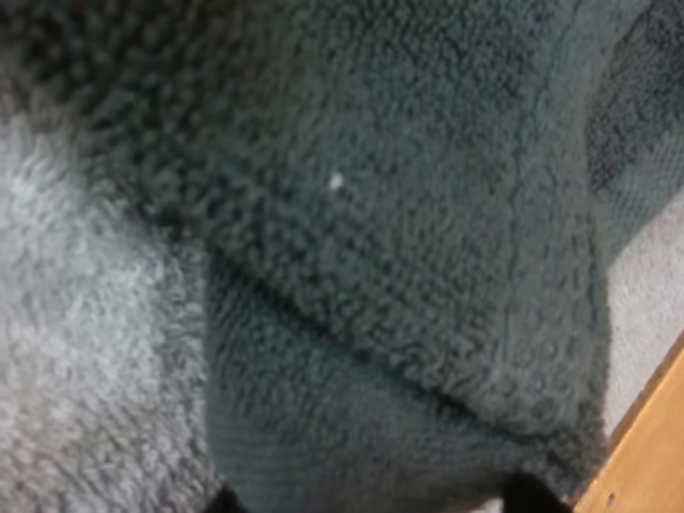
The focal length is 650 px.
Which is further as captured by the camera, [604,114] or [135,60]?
[604,114]

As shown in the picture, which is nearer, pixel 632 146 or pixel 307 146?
pixel 307 146

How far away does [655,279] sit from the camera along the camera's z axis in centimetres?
20.2

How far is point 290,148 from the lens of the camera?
9.2 cm

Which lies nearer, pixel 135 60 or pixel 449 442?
pixel 135 60

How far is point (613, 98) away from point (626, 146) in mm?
13

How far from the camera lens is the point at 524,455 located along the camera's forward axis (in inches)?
4.68

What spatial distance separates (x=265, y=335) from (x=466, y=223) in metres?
0.04

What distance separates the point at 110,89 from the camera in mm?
78

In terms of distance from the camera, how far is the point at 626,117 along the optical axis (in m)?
0.15

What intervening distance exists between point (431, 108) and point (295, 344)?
45 mm

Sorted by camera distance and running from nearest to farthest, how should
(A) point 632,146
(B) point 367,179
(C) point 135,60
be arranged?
(C) point 135,60, (B) point 367,179, (A) point 632,146

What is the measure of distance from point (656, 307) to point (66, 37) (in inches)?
7.36

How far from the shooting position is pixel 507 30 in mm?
115

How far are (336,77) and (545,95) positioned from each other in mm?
46

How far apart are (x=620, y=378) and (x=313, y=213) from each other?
0.14 meters

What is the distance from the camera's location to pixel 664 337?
21.5cm

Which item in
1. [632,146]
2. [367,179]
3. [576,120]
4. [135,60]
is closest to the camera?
[135,60]

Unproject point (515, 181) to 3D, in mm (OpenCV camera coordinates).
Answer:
(29, -16, 119)

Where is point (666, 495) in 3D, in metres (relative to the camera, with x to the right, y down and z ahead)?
(0.113, 0.083, 0.239)

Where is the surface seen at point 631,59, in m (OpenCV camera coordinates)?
(0.059, -0.045, 0.141)

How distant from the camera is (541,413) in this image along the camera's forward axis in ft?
0.39

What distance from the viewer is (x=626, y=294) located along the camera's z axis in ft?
0.63
